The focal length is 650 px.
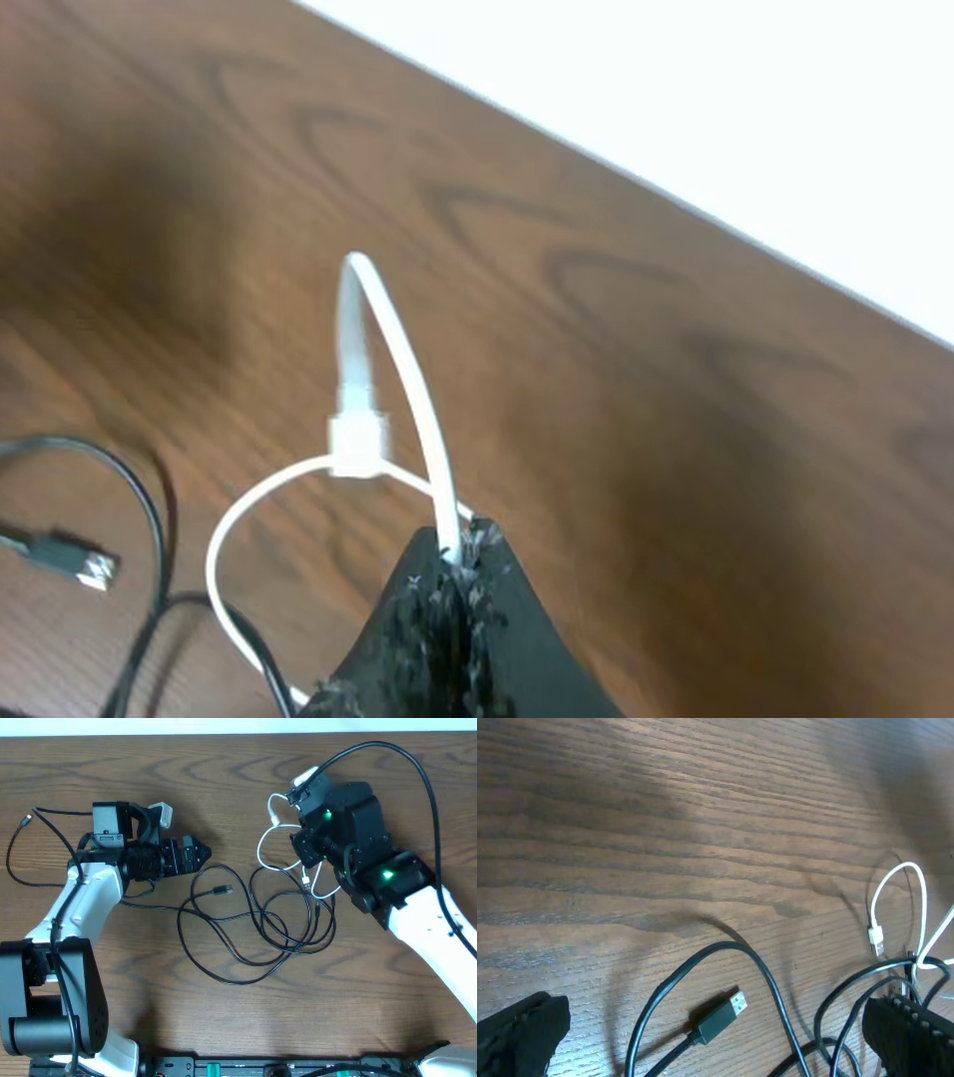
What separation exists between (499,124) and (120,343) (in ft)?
0.97

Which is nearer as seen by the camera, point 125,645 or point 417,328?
point 125,645

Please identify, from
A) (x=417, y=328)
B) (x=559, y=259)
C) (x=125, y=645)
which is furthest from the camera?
(x=559, y=259)

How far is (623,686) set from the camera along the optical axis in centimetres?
31.3

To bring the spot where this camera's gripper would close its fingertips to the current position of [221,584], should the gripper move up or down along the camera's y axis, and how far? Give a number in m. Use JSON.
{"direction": "down", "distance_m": 0.073}

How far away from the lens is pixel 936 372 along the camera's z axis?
1.422 ft

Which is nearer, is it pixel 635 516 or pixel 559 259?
pixel 635 516

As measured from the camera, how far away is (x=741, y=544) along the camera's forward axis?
356 mm

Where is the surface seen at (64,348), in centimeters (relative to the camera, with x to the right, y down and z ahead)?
(-22.5, -0.6, 33.8)

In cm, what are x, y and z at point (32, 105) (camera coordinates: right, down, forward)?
(-29.4, -16.7, 40.6)

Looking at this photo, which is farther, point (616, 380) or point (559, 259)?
point (559, 259)

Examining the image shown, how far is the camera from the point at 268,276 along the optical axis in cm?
38.0

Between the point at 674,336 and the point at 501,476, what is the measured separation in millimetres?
147

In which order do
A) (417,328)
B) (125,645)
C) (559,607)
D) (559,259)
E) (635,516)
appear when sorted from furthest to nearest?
(559,259)
(417,328)
(635,516)
(559,607)
(125,645)

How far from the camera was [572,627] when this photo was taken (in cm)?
32.1

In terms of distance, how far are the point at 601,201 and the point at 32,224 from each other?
362mm

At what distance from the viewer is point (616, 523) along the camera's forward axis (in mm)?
349

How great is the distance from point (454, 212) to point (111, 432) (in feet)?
0.80

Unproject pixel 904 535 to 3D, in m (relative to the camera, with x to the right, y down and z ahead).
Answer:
(0.241, 0.099, 0.376)

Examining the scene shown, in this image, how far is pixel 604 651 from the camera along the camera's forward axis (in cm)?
31.8

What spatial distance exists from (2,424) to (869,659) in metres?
0.46

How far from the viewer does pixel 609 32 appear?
0.40 metres

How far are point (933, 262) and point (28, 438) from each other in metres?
0.53

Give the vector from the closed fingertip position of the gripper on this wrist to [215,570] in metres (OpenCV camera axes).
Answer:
(-0.120, 0.067, 0.207)

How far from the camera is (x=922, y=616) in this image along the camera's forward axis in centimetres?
35.5

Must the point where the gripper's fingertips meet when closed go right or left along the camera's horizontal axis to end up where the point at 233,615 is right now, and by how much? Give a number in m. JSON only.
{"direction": "left", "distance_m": 0.108}

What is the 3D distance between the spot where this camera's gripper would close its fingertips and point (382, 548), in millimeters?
238
